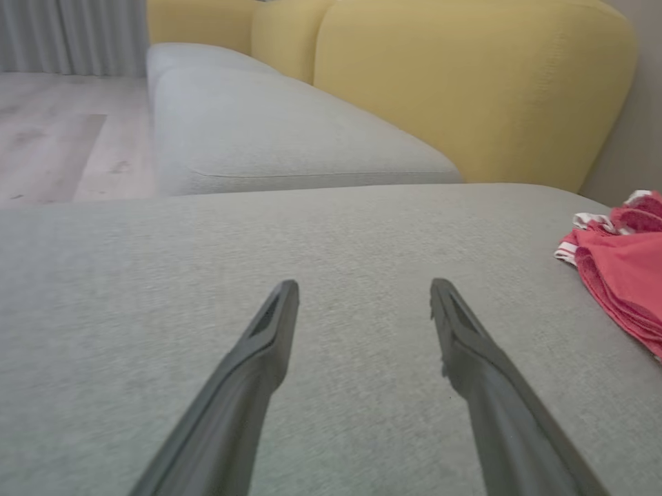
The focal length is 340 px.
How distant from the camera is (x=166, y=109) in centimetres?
82.5

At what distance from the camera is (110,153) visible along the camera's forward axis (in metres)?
1.411

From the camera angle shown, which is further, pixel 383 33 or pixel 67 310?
pixel 383 33

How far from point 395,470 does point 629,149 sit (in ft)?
2.945

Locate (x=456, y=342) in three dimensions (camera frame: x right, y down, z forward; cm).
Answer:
(3.2, 2.4, 8.2)

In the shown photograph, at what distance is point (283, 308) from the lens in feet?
0.302

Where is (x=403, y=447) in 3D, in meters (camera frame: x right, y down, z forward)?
(0.030, 0.083, 0.132)

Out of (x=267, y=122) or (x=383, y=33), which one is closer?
(x=267, y=122)

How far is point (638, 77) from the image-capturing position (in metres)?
0.645

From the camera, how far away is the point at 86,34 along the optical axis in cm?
276.2

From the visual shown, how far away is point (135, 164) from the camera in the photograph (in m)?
1.327

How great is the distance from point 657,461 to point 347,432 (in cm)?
15.3

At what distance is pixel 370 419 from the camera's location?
141mm

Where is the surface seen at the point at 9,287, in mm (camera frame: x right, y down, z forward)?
(-174, 22, 190)

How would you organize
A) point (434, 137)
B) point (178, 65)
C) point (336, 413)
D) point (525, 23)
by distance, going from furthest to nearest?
point (178, 65)
point (434, 137)
point (525, 23)
point (336, 413)

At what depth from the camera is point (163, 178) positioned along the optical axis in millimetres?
575

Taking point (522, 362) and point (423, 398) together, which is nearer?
point (423, 398)

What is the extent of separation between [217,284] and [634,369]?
10.15 inches

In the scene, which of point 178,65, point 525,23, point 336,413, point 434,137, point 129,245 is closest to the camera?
point 336,413

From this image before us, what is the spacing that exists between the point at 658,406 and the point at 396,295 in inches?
6.35

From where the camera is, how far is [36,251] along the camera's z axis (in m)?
0.221

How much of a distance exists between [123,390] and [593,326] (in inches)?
10.71

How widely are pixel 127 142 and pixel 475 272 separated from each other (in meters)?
1.689
